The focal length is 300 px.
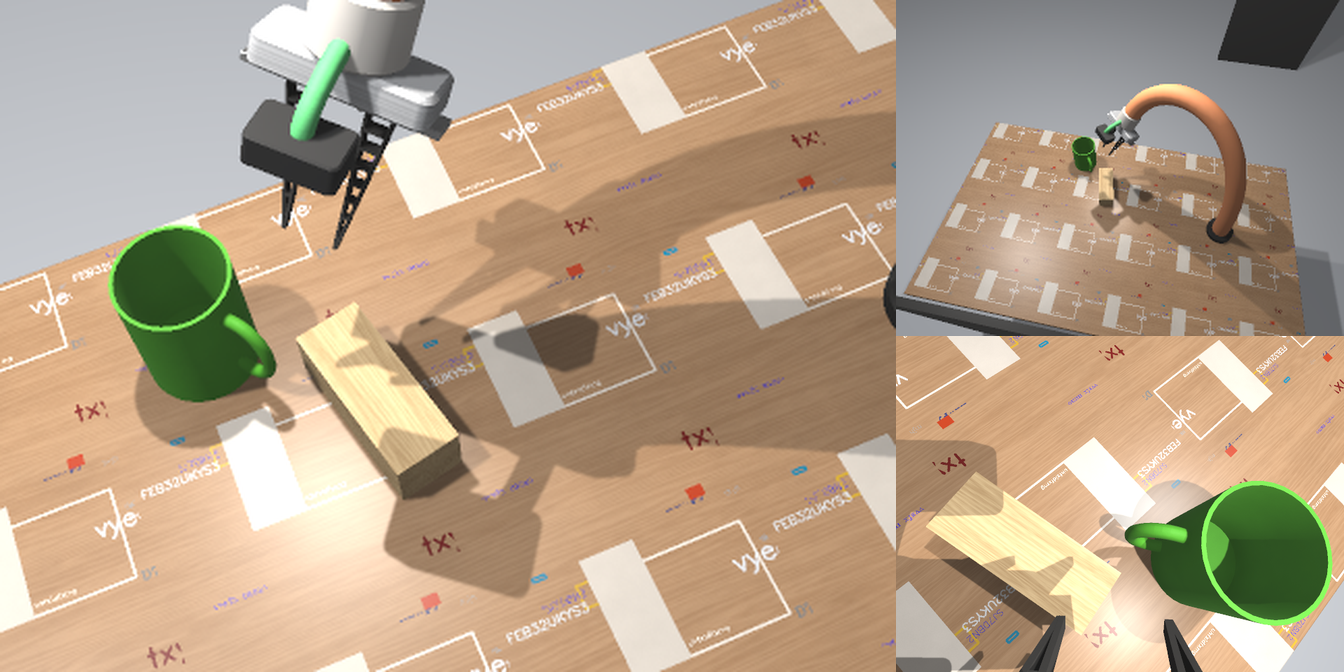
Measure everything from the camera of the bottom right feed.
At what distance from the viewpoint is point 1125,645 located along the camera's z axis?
0.256 metres

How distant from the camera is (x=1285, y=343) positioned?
37.1 centimetres

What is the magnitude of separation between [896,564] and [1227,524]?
0.287 meters

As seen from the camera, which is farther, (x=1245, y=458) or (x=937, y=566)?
(x=1245, y=458)

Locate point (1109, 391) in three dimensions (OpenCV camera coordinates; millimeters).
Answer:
(-11, -119, 312)

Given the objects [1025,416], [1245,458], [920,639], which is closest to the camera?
[920,639]

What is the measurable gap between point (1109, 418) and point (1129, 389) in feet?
0.143

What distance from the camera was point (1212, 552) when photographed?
0.935ft

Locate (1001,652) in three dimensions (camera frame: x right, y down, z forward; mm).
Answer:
(-96, 120, 239)

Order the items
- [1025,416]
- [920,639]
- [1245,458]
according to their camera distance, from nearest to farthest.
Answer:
[920,639]
[1025,416]
[1245,458]

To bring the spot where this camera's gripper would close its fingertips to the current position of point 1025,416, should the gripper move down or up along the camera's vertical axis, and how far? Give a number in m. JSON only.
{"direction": "up", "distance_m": 0.127}

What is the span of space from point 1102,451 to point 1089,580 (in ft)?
0.435

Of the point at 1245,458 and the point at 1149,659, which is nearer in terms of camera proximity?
the point at 1149,659

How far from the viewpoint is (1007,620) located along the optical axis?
0.803 feet

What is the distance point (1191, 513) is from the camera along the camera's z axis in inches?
8.39

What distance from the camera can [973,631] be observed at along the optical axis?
9.40 inches

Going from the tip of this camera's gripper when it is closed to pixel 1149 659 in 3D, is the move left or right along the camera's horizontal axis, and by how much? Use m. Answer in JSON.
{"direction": "right", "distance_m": 0.027}

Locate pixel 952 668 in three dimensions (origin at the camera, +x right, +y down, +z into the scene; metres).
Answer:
(-0.131, 0.128, 0.230)

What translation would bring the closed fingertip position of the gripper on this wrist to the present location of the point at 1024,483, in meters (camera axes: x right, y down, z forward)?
(-0.087, -0.060, 0.173)

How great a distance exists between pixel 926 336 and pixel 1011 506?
21.2 centimetres

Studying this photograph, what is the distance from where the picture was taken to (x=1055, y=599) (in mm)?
212

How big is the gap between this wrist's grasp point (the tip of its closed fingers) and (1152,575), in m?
0.178

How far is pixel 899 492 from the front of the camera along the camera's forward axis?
0.833 feet

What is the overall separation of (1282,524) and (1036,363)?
275mm

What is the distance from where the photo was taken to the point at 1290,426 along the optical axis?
1.122 ft

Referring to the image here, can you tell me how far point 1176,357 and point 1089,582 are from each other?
0.269 metres
